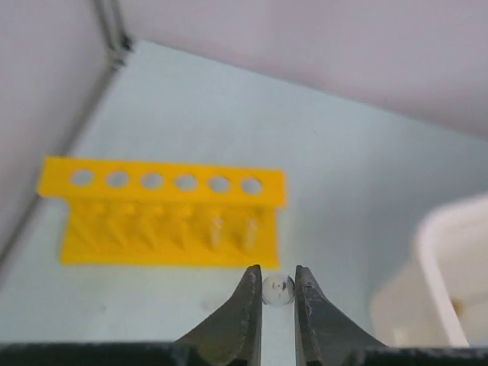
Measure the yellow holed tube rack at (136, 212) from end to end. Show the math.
True span: about 21.6 cm
Edge pixels: (69, 210), (275, 214)
Apparent span = sqrt((275 - 69)^2 + (214 - 210)^2) = 206 px
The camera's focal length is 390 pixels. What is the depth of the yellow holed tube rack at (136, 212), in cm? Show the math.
Depth = focal length * true span / apparent span = 390 * 21.6 / 206 = 40.9 cm
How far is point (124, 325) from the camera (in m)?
0.393
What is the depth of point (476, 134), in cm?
59.6
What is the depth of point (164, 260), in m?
0.417
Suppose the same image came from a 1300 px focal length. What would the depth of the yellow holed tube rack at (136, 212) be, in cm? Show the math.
Depth = focal length * true span / apparent span = 1300 * 21.6 / 206 = 136.3 cm
